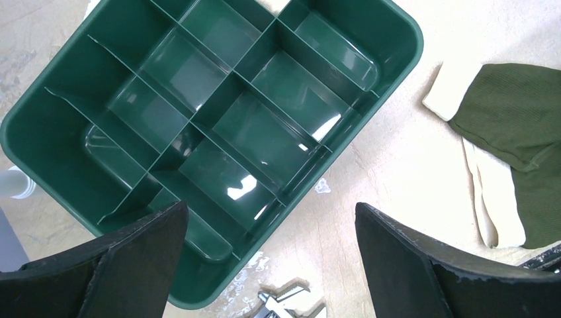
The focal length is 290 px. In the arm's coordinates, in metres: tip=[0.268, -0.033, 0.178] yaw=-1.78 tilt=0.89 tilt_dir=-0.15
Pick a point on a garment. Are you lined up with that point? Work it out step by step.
Garment: pixel (495, 101)
Spot straight below the gripper: (286, 189)
Error right in the image ≈ 0.225 m
Error up in the image ≈ 0.098 m
Image right, in the arm's axes = (cos(yaw), sin(yaw)) = (cos(-1.78), sin(-1.78)) = (-0.208, -0.978)
Image up, in the arm's axes = (-sin(yaw), cos(yaw)) = (0.978, -0.208)
Move = error right × image right + error up × image up = 0.225 × (-0.208, -0.978) + 0.098 × (0.978, -0.208) = (0.049, -0.240) m
Target = tip + move = (0.268, -0.033) + (0.049, -0.240) = (0.317, -0.273) m
Length of the move = √(0.049² + (-0.240)²) = 0.245 m
Lined up (within 0.02 m)? 0.245 ≥ 0.02, so no
